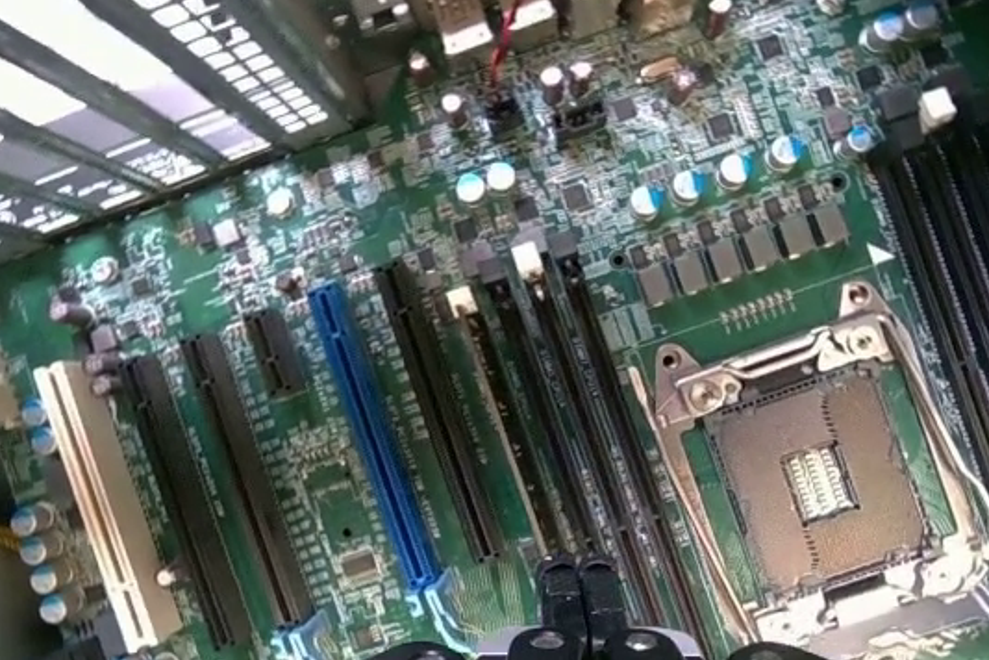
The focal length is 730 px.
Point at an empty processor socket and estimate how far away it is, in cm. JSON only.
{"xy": [825, 484], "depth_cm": 20.7}
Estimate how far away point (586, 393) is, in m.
0.21
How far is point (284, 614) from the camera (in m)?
0.21
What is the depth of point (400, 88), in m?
0.21
